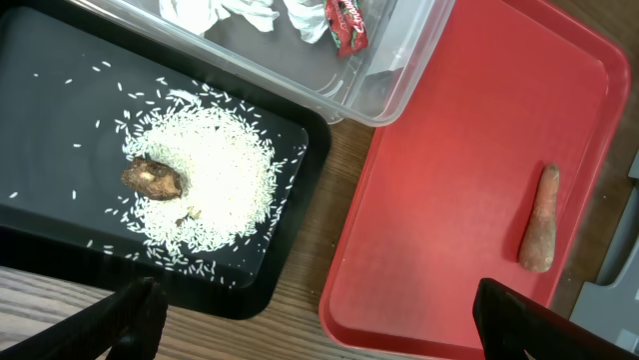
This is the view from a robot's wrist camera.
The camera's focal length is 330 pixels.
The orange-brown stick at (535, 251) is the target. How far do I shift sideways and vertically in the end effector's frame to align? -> Right: 249 millimetres and down: 164 millimetres.
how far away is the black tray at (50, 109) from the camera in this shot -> 247 millimetres.
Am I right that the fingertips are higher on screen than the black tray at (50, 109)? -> No.
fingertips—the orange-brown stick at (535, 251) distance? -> 375 millimetres.
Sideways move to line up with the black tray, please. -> Left: 208 millimetres.
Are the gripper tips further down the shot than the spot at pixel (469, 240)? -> Yes.
